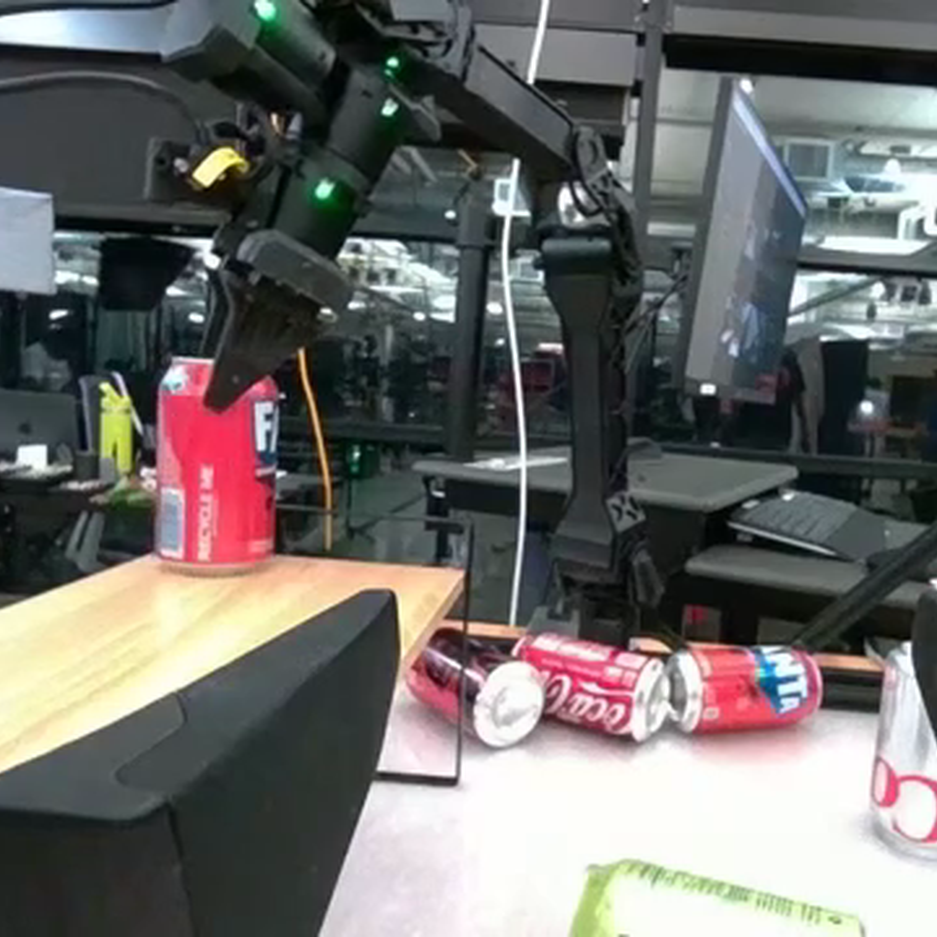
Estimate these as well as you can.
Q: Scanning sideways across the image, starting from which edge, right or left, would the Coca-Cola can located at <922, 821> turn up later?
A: left
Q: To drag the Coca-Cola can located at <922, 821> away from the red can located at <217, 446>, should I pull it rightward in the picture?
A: yes
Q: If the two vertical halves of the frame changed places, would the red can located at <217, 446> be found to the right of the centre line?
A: yes
